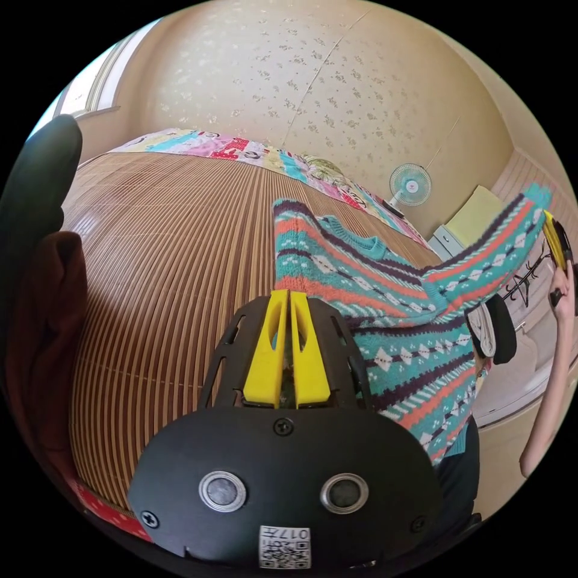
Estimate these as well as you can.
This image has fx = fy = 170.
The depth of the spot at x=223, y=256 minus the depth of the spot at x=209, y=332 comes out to 7cm.
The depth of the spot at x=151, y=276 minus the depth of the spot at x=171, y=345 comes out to 3cm.
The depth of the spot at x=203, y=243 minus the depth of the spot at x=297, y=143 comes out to -87cm.
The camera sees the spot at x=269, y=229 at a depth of 34cm.
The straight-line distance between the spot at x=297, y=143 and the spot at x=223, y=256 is 152cm.
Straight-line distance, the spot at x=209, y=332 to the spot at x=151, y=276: 11cm.
